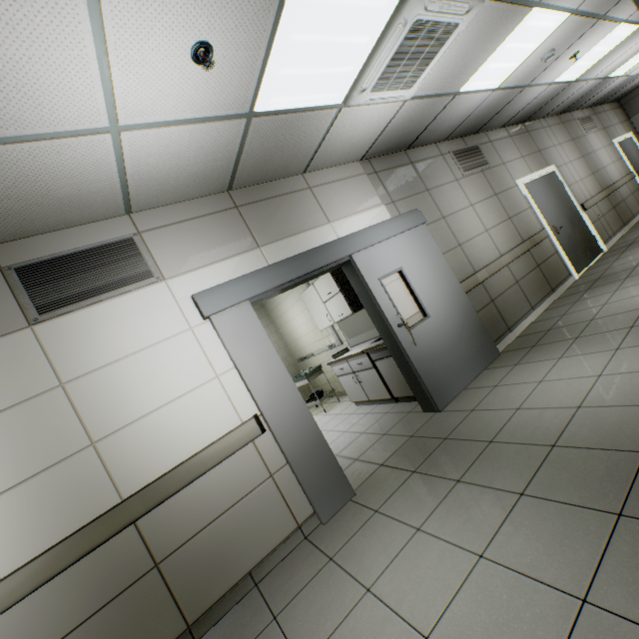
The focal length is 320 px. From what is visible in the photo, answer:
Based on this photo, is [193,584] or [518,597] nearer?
[518,597]

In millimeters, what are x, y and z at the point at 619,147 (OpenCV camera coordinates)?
(8628, -4953, 9188)

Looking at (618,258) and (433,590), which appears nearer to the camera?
(433,590)

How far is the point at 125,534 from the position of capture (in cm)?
231

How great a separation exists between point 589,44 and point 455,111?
96.4 inches

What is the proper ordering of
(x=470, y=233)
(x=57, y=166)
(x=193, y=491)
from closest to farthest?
(x=57, y=166) < (x=193, y=491) < (x=470, y=233)

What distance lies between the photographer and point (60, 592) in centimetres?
209

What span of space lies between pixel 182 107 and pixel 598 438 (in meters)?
3.55

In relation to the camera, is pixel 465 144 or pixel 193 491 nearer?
pixel 193 491

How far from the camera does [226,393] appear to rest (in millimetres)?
2859

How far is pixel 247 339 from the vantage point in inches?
118

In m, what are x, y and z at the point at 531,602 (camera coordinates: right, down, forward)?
(0.95, 1.26, 1.42)

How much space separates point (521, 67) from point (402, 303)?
3.62 m

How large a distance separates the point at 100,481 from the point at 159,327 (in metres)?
1.21

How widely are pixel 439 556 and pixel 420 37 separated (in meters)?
3.83

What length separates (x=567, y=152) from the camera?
755 centimetres

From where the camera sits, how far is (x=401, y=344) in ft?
12.3

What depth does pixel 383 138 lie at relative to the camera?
414cm

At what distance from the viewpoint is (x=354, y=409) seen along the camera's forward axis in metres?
5.66

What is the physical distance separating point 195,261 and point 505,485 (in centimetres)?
311

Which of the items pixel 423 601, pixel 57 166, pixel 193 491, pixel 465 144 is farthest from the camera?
pixel 465 144

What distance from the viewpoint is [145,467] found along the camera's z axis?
2465mm

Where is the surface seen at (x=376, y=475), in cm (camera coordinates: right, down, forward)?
(57, 154, 315)
